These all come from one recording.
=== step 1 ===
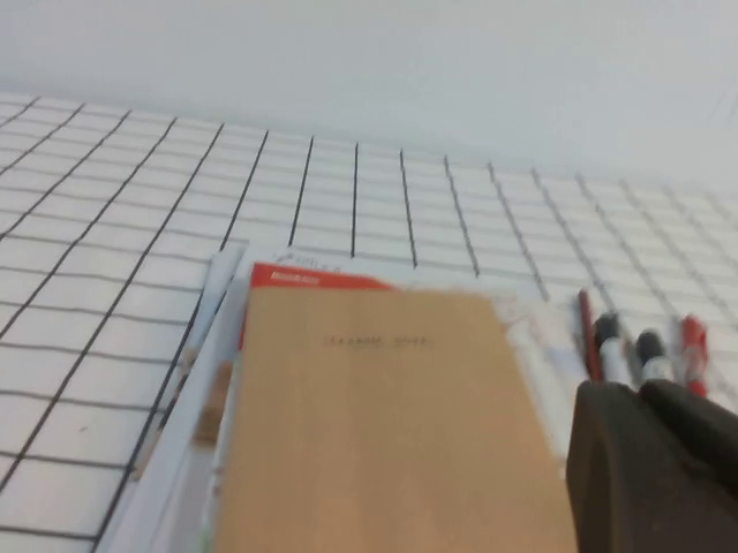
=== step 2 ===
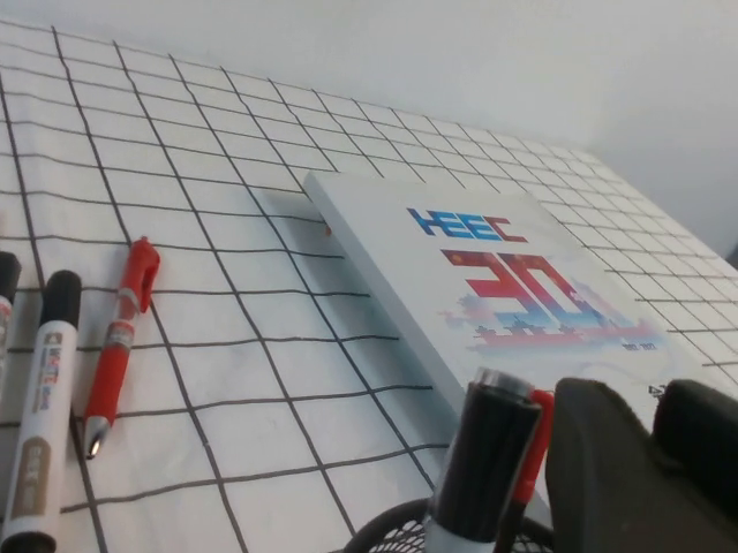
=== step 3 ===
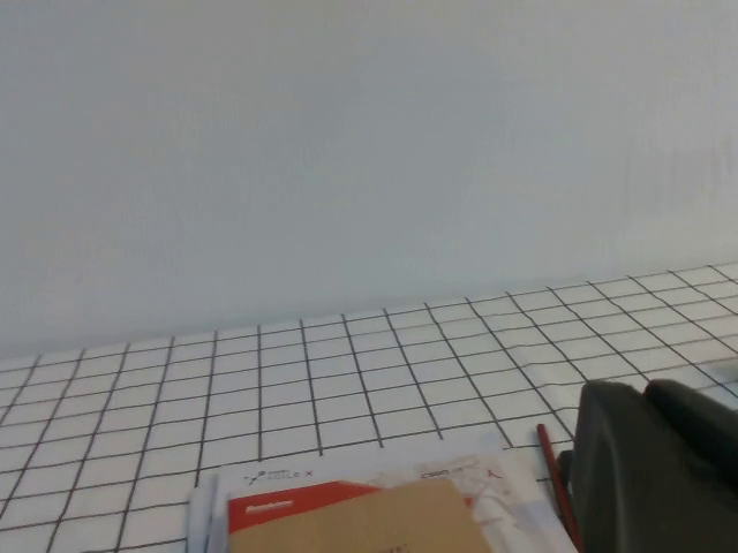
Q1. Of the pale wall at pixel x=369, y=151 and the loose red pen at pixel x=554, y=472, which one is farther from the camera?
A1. the pale wall

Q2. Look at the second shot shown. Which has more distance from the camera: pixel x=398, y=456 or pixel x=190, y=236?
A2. pixel x=190, y=236

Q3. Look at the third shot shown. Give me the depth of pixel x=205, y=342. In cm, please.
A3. 75.9 cm

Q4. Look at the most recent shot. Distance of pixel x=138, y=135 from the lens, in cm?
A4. 68.6 cm

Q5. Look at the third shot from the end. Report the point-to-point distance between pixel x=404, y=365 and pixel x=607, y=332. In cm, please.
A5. 17.3 cm

